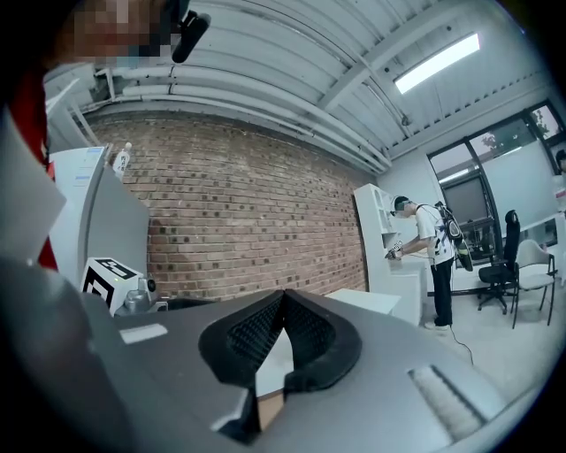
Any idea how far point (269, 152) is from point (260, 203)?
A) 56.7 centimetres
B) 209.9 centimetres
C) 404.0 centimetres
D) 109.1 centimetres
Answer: A)
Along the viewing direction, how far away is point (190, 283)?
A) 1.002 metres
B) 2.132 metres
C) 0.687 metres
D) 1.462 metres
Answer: C)
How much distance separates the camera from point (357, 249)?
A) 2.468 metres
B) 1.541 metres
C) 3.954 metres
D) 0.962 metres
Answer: B)
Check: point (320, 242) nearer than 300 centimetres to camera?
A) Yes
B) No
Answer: A)
